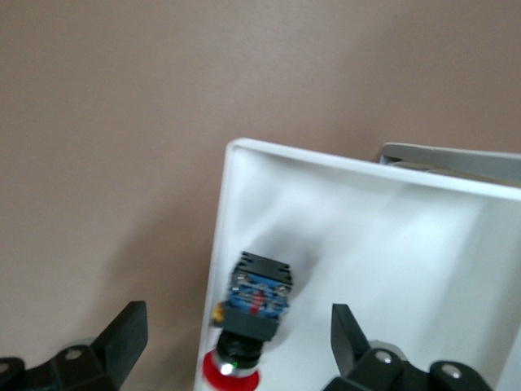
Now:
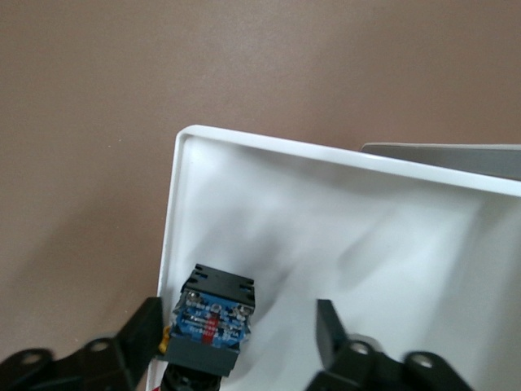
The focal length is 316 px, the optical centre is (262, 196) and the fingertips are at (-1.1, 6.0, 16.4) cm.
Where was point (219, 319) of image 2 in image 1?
[263, 295]
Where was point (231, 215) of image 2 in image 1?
[271, 211]
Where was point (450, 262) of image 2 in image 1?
[459, 251]
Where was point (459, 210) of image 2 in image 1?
[467, 208]
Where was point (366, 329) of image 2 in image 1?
[386, 306]
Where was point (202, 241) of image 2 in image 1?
[247, 233]
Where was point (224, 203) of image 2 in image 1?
[265, 201]
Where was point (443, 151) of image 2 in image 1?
[455, 155]
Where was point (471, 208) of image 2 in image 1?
[477, 206]
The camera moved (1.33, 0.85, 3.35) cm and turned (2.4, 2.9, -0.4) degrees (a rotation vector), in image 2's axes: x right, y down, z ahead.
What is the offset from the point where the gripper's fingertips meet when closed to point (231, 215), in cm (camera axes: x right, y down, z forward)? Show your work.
In image 1: (271, 211)
Lens distortion: small
Without the rotation = (271, 211) rotated by (-2.4, -2.9, 0.4) degrees = (255, 224)
Parallax in x = 255 - 231 = 24 px
Pixels from centre = 255 - 262 = -7 px
Depth = (focal length · move right - pixels from centre · move ahead) / parallax = (316 · 1.33 - (-7) · 3.35) / 24 = (420.28 - (-23.45)) / 24 = 443.73 / 24 = 18.5 cm
Right of the camera = (x - centre x) · depth / focal length = (231 - 262) · 18.5 / 316 = -1.8 cm
Down from the camera = (y - centre y) · depth / focal length = (215 - 196) · 18.5 / 316 = 1.1 cm
Offset = (right, down, depth) - fingertips = (-1.8, 1.1, 18.5) - (-1.1, 6.0, 16.4) = (-0.7, -4.9, 2.1) cm
Between the fingers? no
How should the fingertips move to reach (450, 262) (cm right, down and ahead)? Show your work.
In image 1: (459, 251)
Lens distortion: small
Without the rotation = (459, 251) rotated by (-2.4, -2.9, 0.4) degrees = (439, 264)
Parallax in x = 439 - 450 = -11 px
Pixels from centre = 439 - 262 = 177 px
Depth = (focal length · move right - pixels from centre · move ahead) / parallax = (316 · 1.33 - 177 · 3.35) / (-11) = (420.28 - 592.95) / (-11) = -172.67 / (-11) = 15.7 cm
Right of the camera = (x - centre x) · depth / focal length = (450 - 262) · 15.7 / 316 = 9.3 cm
Down from the camera = (y - centre y) · depth / focal length = (262 - 196) · 15.7 / 316 = 3.3 cm
Offset = (right, down, depth) - fingertips = (9.3, 3.3, 15.7) - (-1.1, 6.0, 16.4) = (10.4, -2.7, -0.7) cm
Between the fingers? no
